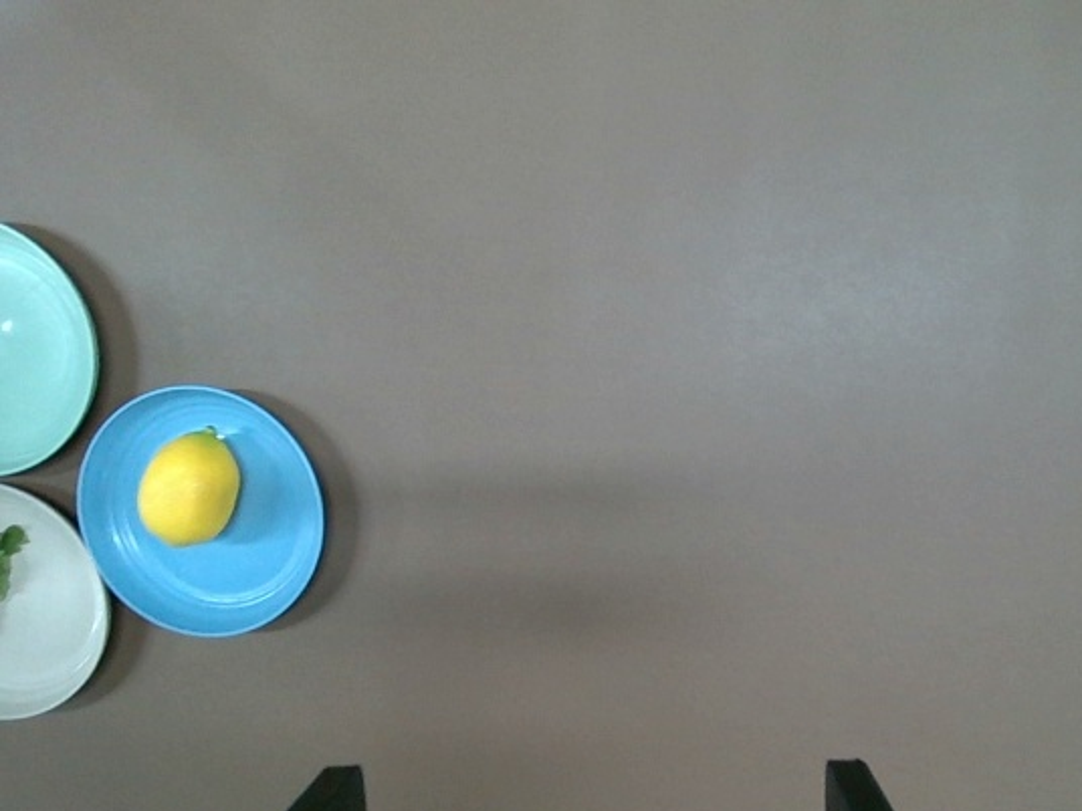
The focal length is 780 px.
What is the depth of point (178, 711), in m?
0.654
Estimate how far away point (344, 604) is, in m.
0.629
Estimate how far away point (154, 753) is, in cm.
66.2
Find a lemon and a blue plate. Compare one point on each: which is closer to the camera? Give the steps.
Lemon: pixel (190, 483), depth: about 56.6 cm
Blue plate: pixel (227, 586), depth: about 62.5 cm
Depths: 56.6 < 62.5
Closer to the camera: lemon
